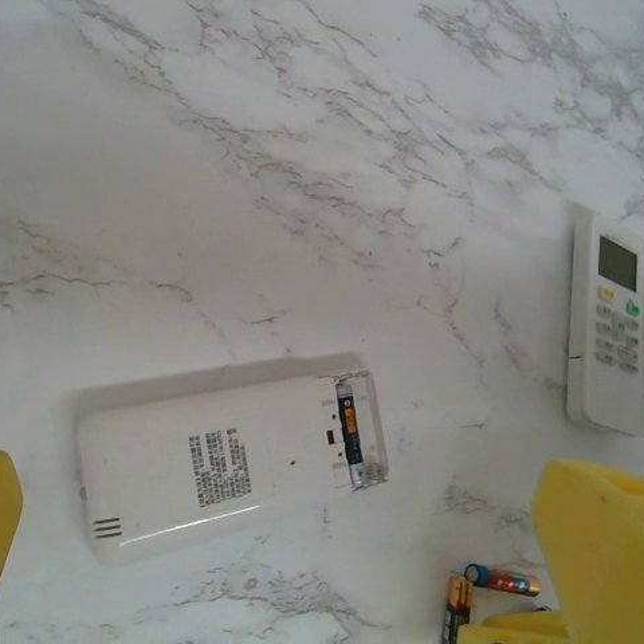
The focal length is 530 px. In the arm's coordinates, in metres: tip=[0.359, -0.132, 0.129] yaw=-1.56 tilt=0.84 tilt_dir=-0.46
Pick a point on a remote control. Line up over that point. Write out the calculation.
Remote control: at (227, 456)
Going straight down, the gripper lands at: (149, 457)
Offset right in the picture ≈ 0.029 m
Offset up in the picture ≈ 0.001 m
Picture right, in the arm's axes = (cos(yaw), sin(yaw)) = (cos(-1.56), sin(-1.56)) = (0.011, -1.000)
Picture up, in the arm's axes = (-sin(yaw), cos(yaw)) = (1.000, 0.011)
Move = offset right × picture right + offset up × picture up = 0.029 × (0.011, -1.000) + 0.001 × (1.000, 0.011) = (0.001, -0.029) m
New position = tip + move = (0.359, -0.132) + (0.001, -0.029) = (0.360, -0.161) m
Distance to move = √(0.001² + (-0.029)²) = 0.029 m
Lined up before moving (within 0.02 m)? 0.029 ≥ 0.02, so no
